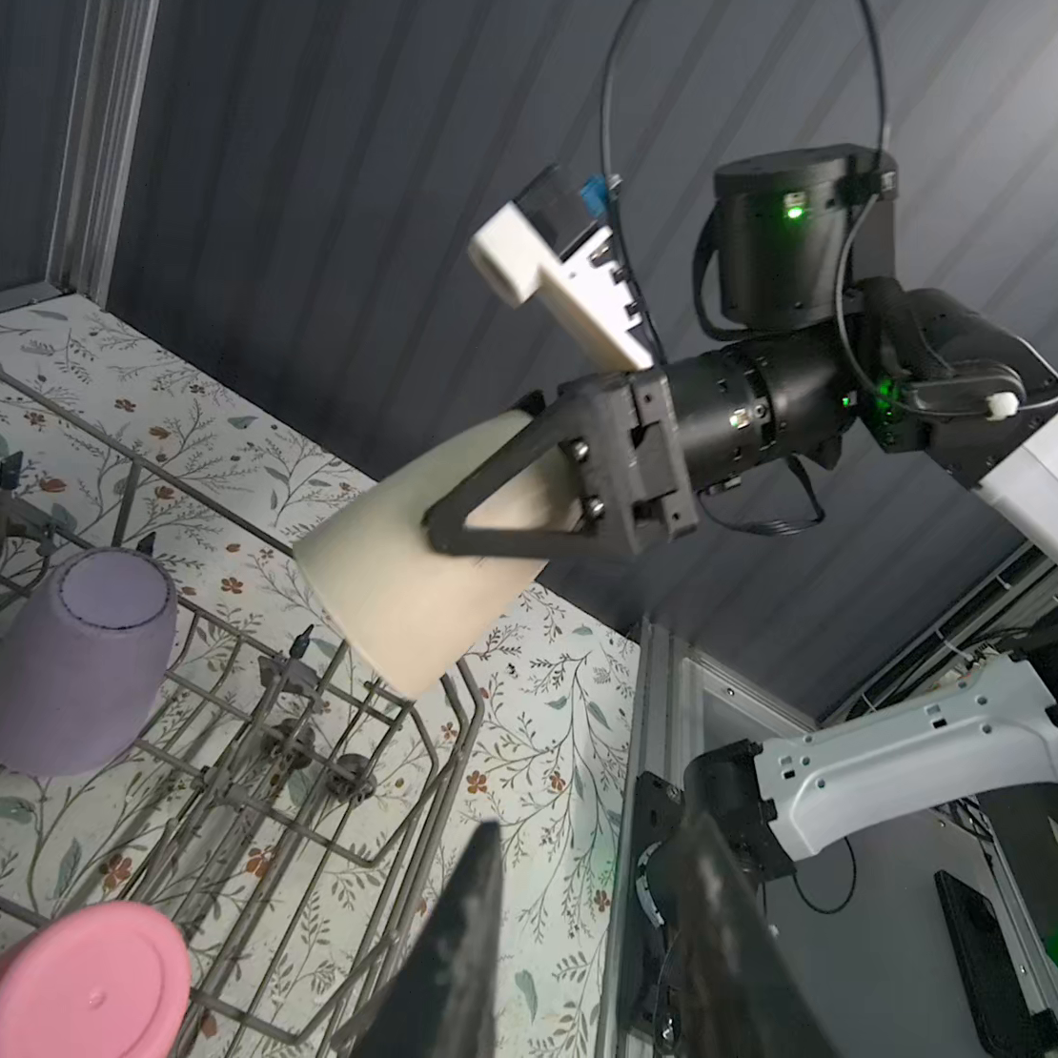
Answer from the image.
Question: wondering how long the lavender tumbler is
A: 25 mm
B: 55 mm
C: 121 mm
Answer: C

